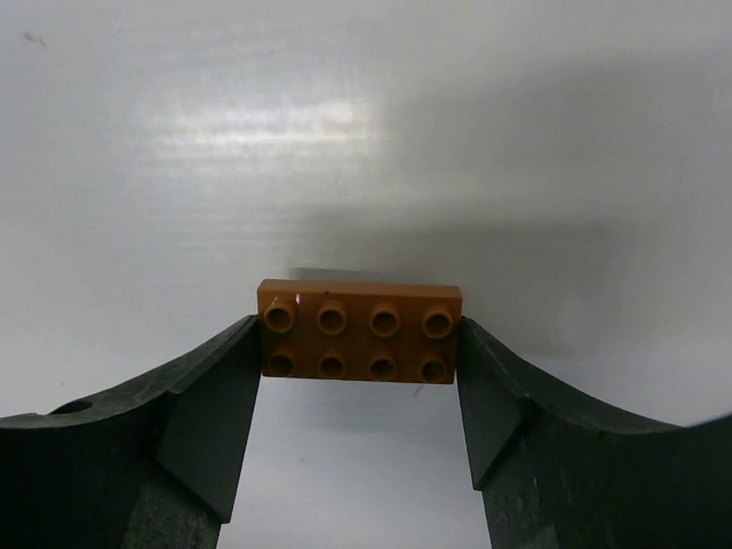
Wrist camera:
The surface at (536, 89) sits 13.6 centimeters from the camera.
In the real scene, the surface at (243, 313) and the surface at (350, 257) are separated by 4.6 centimeters, point to point.
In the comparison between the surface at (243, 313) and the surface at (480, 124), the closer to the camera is the surface at (480, 124).
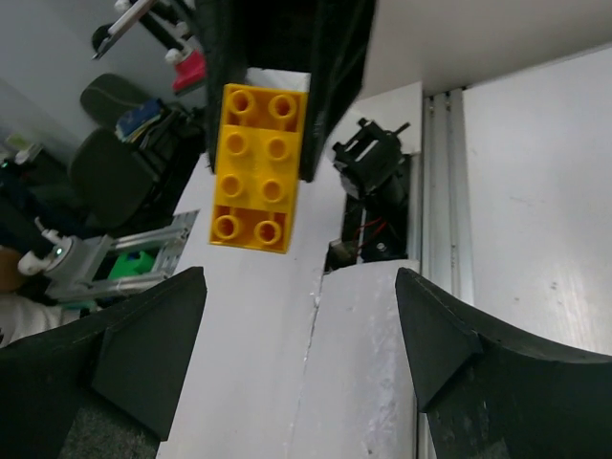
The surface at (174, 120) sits 273.7 centimeters from the camera.
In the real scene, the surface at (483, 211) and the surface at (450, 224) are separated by 4.5 centimeters, point to point.
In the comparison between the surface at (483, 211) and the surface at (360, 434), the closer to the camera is the surface at (360, 434).
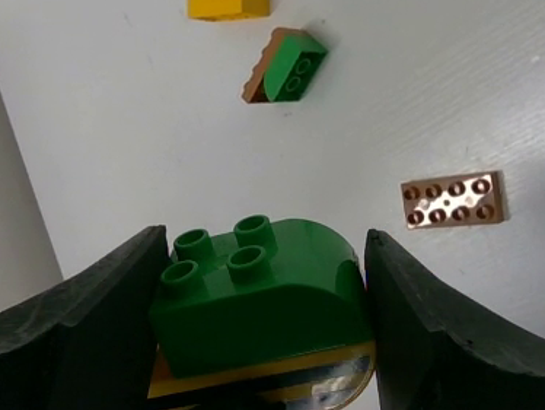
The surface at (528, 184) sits 33.6 centimeters from the camera.
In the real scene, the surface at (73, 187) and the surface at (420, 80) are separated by 46.8 centimeters, point to point.
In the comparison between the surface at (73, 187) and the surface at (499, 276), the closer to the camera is the surface at (499, 276).
